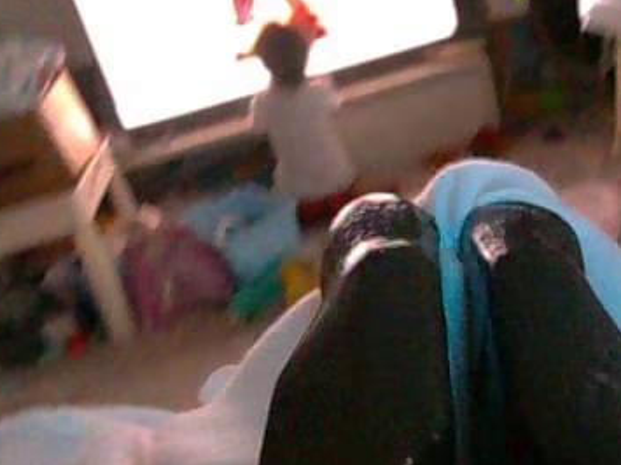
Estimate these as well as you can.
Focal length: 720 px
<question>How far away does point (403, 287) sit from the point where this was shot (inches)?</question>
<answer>2.8 inches, roughly.</answer>
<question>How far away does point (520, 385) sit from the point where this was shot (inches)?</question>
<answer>2.5 inches, roughly.</answer>
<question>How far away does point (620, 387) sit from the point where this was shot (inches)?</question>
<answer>2.4 inches, roughly.</answer>
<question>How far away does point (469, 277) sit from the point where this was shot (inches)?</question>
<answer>3.3 inches, roughly.</answer>
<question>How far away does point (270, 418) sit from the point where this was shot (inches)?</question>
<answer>2.6 inches, roughly.</answer>
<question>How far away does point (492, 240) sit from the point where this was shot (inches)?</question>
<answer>3.2 inches, roughly.</answer>
